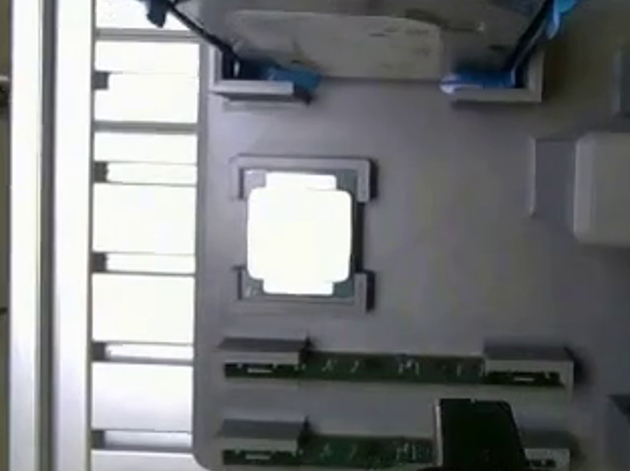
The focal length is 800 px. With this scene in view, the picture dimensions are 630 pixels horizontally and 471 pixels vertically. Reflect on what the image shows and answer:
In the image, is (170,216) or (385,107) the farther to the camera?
(170,216)

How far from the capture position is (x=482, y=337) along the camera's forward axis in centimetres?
33.2

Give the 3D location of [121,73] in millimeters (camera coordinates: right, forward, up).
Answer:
(-84, 356, 71)

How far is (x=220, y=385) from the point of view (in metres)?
0.351

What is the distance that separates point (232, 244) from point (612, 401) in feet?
0.568

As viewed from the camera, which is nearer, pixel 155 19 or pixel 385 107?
pixel 155 19

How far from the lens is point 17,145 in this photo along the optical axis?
1.189 ft

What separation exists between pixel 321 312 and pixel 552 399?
0.105 metres

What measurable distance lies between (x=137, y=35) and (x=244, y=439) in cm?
17.8

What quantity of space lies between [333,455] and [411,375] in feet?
0.157

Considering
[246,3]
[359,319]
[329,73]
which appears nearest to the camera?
[246,3]

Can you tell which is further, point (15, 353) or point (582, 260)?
point (15, 353)

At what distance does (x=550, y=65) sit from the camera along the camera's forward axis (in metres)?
0.319

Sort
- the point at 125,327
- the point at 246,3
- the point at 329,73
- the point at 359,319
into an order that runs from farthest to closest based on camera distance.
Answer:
the point at 125,327 > the point at 359,319 > the point at 329,73 > the point at 246,3

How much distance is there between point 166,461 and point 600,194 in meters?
0.249

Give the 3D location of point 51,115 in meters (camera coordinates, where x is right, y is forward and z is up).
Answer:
(-0.115, 0.364, 0.053)

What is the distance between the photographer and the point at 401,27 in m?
0.221

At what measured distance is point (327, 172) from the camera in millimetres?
326

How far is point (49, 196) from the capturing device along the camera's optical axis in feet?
1.203

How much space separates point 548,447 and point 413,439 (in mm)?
57

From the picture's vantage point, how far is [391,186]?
332 millimetres

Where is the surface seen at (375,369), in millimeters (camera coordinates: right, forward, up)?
(26, 336, -56)

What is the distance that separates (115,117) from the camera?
35.6 cm
